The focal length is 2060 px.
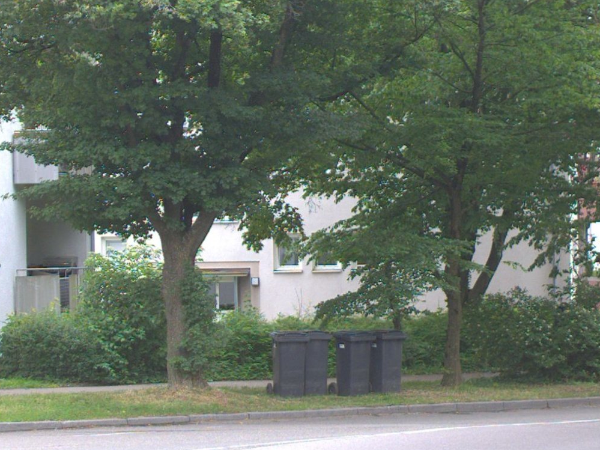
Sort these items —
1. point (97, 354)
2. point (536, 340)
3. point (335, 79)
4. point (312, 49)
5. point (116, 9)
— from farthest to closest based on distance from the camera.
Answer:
point (97, 354), point (536, 340), point (312, 49), point (335, 79), point (116, 9)

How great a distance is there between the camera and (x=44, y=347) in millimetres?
36951

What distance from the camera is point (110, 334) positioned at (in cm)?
3685

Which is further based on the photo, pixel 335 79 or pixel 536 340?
pixel 536 340

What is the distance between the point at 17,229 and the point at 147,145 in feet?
47.9

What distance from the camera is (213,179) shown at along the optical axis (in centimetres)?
2610

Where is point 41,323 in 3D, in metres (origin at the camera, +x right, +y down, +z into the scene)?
(-4.69, 1.78, 37.27)

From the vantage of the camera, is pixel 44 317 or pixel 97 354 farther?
pixel 44 317

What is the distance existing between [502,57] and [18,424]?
428 inches

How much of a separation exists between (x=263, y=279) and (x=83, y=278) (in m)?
16.4

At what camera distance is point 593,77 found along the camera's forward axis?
29.6 meters

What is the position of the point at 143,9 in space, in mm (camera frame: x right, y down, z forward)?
(-1721, -2349, 22607)

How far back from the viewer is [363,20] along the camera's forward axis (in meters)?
26.9

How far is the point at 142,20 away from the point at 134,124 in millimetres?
3366

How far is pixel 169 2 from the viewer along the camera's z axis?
73.9ft

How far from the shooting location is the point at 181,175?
25994 mm

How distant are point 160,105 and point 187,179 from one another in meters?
1.15

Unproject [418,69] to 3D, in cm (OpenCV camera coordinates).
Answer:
(169, -220, 2955)

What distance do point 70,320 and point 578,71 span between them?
1071 centimetres

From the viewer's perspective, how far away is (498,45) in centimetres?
3098

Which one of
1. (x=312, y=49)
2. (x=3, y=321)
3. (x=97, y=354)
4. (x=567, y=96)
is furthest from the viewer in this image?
(x=3, y=321)

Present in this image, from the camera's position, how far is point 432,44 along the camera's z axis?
30504 millimetres
